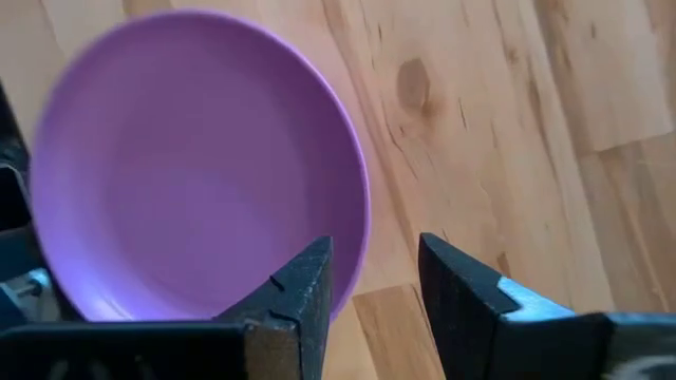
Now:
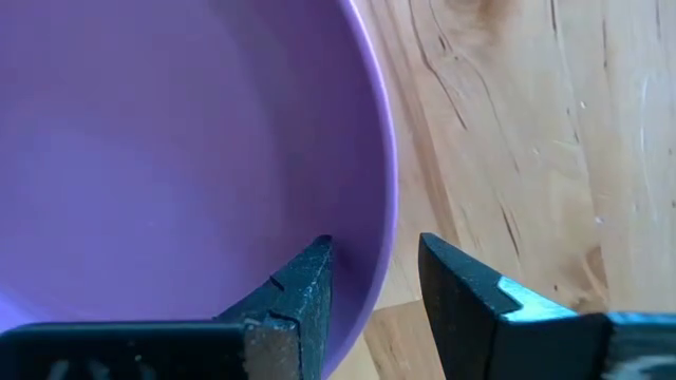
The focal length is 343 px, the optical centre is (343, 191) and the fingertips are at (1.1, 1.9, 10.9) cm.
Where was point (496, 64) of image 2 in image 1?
[434, 146]
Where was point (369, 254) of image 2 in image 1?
[353, 249]
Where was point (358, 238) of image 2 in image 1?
[346, 237]
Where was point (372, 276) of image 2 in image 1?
[355, 265]
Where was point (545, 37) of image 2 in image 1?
[461, 132]
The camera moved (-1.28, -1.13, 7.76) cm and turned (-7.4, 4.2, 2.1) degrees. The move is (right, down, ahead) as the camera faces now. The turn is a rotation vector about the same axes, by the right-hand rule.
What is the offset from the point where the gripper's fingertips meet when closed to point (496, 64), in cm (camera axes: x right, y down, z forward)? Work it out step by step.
Match in image 1: (434, 146)
Lens distortion: small
With the camera's turn undone = (434, 146) rotated by (7.4, -4.2, -2.1) degrees = (407, 98)
Parallax in x = 407 - 496 = -89 px
Pixels from centre = 407 - 343 = 64 px
Depth = (focal length · move right - pixels from centre · move ahead) / parallax = (343 · (-1.28) - 64 · 7.76) / (-89) = (-439.04 - 496.64) / (-89) = -935.68 / (-89) = 10.5 cm
Right of the camera = (x - centre x) · depth / focal length = (496 - 343) · 10.5 / 343 = 4.7 cm
Down from the camera = (y - centre y) · depth / focal length = (64 - 191) · 10.5 / 343 = -3.9 cm
From the fingertips = (right, down, depth) - fingertips = (4.7, -3.9, 10.5) - (1.1, 1.9, 10.9) = (3.6, -5.8, -0.4) cm
Between the fingers? no
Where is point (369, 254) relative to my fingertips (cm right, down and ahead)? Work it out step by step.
Match in image 1: (353, 249)
Lens distortion: small
With the camera's turn undone = (353, 249) rotated by (7.4, -4.2, -2.1) degrees = (329, 204)
Parallax in y = 204 - 254 = -50 px
Pixels from centre = 204 - 191 = 13 px
Depth = (focal length · move down - pixels from centre · move ahead) / parallax = (343 · (-1.13) - 13 · 7.76) / (-50) = (-387.59 - 100.88) / (-50) = -488.47 / (-50) = 9.8 cm
Right of the camera = (x - centre x) · depth / focal length = (369 - 343) · 9.8 / 343 = 0.7 cm
Down from the camera = (y - centre y) · depth / focal length = (254 - 191) · 9.8 / 343 = 1.8 cm
From the fingertips = (right, down, depth) - fingertips = (0.7, 1.8, 9.8) - (1.1, 1.9, 10.9) = (-0.4, -0.1, -1.1) cm
Between the fingers? yes
